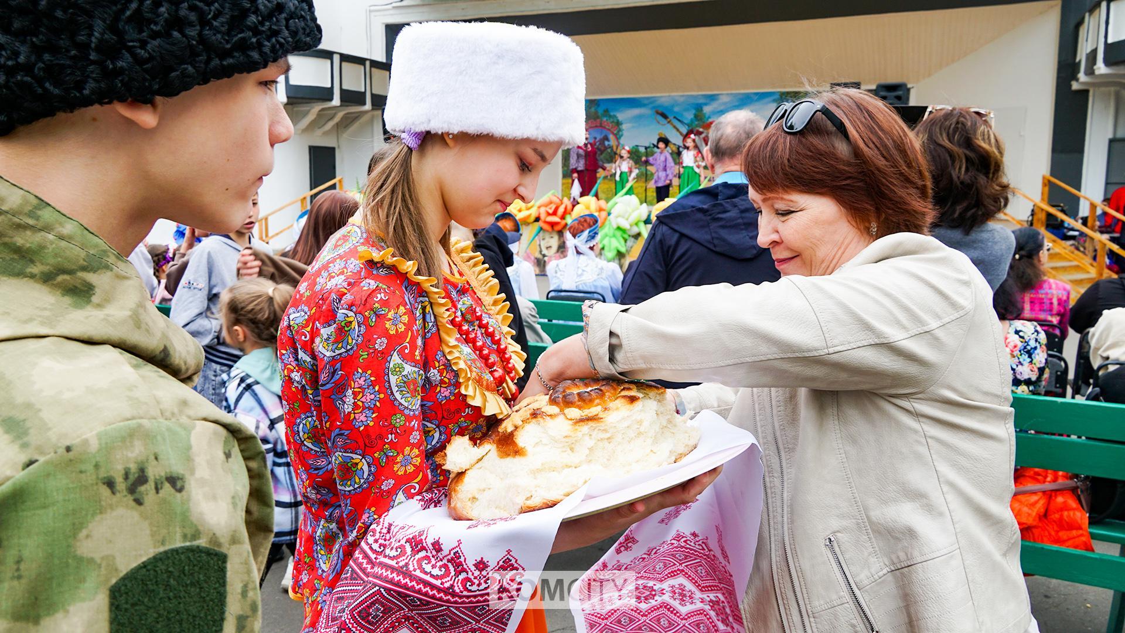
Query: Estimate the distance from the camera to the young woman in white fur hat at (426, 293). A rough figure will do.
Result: about 1.3 m
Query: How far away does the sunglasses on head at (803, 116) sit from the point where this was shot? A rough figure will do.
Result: about 1.4 m
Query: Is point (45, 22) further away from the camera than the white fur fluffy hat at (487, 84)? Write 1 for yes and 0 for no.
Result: 0
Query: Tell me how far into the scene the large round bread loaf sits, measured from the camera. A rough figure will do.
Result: about 1.2 m
